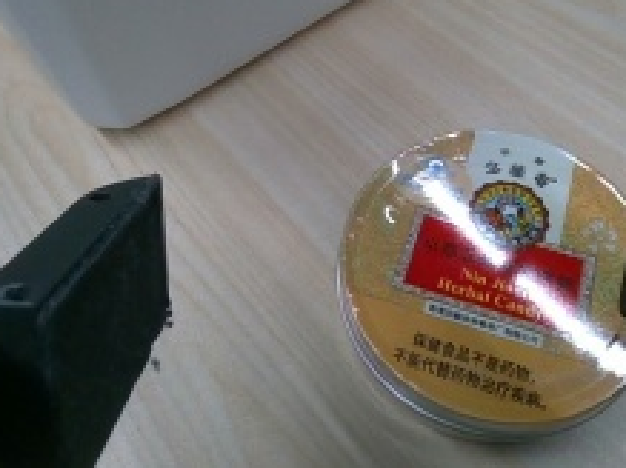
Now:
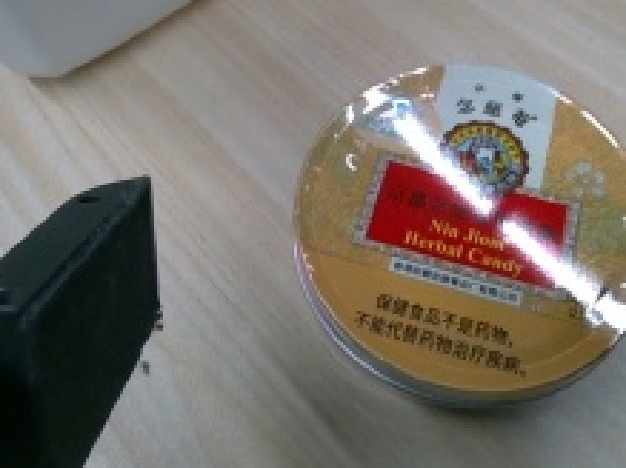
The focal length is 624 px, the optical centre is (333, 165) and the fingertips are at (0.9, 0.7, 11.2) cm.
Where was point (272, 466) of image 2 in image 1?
out of view
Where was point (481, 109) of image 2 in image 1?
[507, 171]
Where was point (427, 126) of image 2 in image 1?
[458, 185]
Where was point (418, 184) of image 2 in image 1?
[451, 236]
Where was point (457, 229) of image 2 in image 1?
[485, 277]
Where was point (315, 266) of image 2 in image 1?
[360, 307]
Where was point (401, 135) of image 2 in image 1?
[436, 192]
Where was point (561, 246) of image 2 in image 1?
[578, 296]
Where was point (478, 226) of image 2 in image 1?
[504, 275]
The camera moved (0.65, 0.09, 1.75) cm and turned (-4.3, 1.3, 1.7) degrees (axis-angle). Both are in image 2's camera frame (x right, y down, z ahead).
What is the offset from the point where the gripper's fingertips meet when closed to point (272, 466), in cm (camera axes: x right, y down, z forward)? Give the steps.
Same point in image 1: out of view, so can't triangulate
Depth by eye ≈ 12.3 cm
Right of the camera = (x - centre x) × depth / focal length = (272 - 333) × 12.3 / 624 = -1.2 cm
Down from the camera = (y - centre y) × depth / focal length = (466 - 165) × 12.3 / 624 = 5.9 cm
Offset = (right, down, depth) - fingertips = (-1.2, 5.9, 12.3) - (0.9, 0.7, 11.2) = (-2.1, 5.2, 1.1) cm
Would the fingertips close on that exact spot? no
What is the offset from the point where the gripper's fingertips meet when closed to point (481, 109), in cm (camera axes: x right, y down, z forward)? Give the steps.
Same point in image 1: (507, 171)
Lens distortion: small, but the shift is too small to rely on once the turn is undone
Depth by eye ≈ 13.4 cm
Right of the camera = (x - centre x) × depth / focal length = (481 - 333) × 13.4 / 624 = 3.2 cm
Down from the camera = (y - centre y) × depth / focal length = (109 - 165) × 13.4 / 624 = -1.2 cm
Offset = (right, down, depth) - fingertips = (3.2, -1.2, 13.4) - (0.9, 0.7, 11.2) = (2.3, -1.9, 2.2) cm
Would the fingertips close on that exact spot? no
